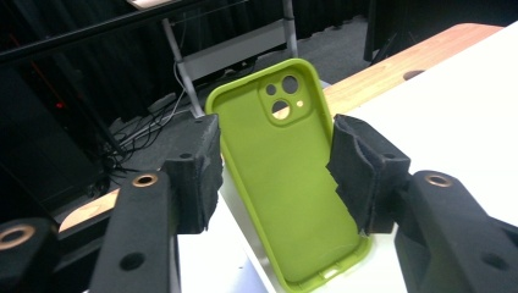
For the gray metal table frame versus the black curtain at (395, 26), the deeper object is the gray metal table frame.
